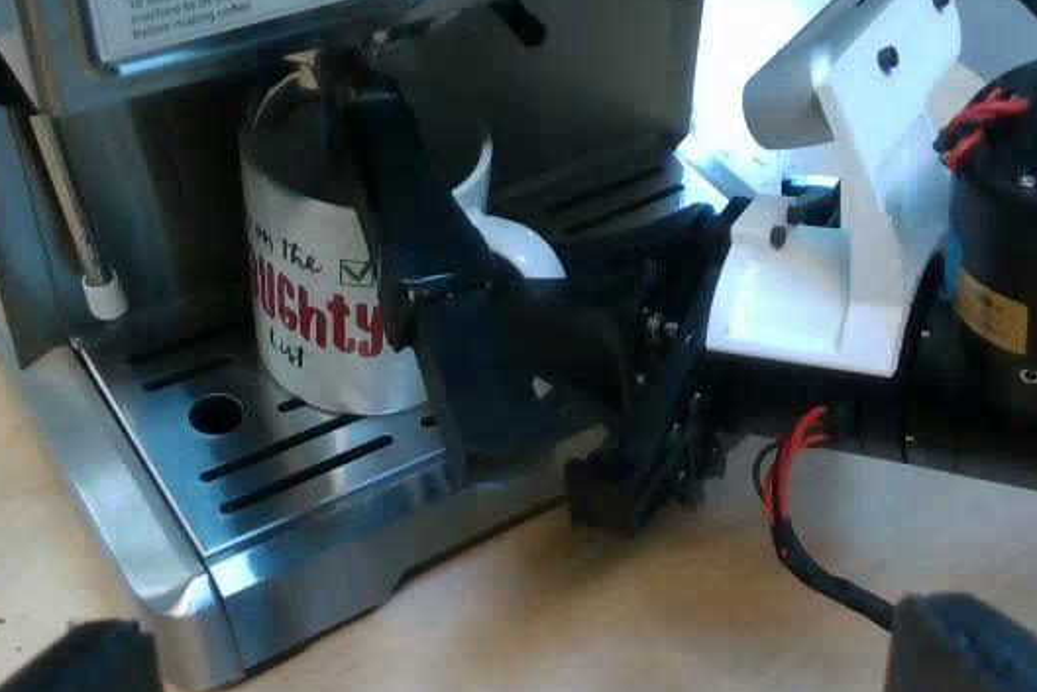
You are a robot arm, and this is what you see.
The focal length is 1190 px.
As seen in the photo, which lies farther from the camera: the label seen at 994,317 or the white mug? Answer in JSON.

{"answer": "white mug"}

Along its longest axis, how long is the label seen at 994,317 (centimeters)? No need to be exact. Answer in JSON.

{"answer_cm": 2}

